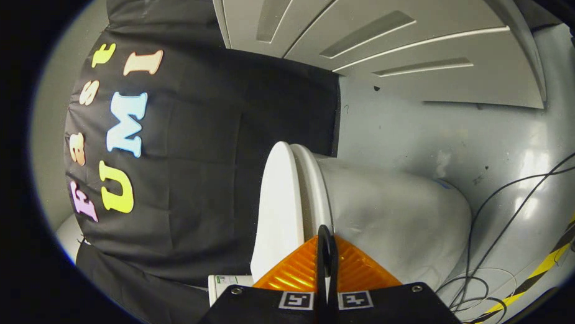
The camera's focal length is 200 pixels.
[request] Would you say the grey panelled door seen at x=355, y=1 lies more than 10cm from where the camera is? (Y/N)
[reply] Y.
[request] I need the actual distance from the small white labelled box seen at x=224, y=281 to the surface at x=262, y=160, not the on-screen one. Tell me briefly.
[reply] ~72.9cm
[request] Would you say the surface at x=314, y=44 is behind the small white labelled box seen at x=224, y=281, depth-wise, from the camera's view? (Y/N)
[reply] N.
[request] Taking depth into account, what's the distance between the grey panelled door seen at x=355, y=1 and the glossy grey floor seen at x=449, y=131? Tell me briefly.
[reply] Around 53.9cm.
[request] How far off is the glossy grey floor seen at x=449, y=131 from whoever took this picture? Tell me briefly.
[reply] 46.4cm, roughly.
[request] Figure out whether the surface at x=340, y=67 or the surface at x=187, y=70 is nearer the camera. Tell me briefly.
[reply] Going with the surface at x=340, y=67.
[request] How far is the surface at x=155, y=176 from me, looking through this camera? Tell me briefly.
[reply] Somewhere near 93.8cm.
